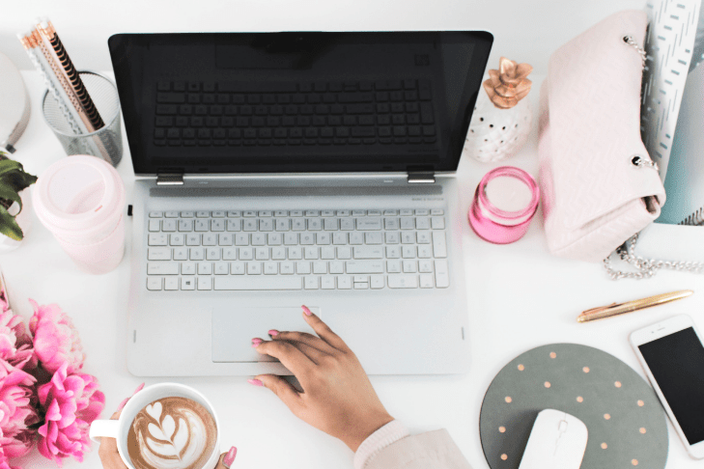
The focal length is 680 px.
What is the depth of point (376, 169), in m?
0.727
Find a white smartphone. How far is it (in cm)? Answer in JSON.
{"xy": [690, 386], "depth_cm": 69.0}
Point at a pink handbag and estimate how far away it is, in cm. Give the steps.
Pixel: (597, 142)
Edges: (591, 259), (603, 19)
Span in the image = √((603 − 591)² + (259 − 19)²) = 240 px
Real span ≈ 23.6 cm
Depth = focal length × real span / span in the image = 680 × 23.6 / 240 = 66.9 cm
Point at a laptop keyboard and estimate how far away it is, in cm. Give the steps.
Pixel: (296, 251)
Edges: (149, 251), (445, 248)
Span in the image = √((445 − 149)² + (251 − 248)²) = 296 px
Real span ≈ 31.5 cm
Depth = focal length × real span / span in the image = 680 × 31.5 / 296 = 72.4 cm
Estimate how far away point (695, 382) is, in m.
0.692
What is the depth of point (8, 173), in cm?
63.6
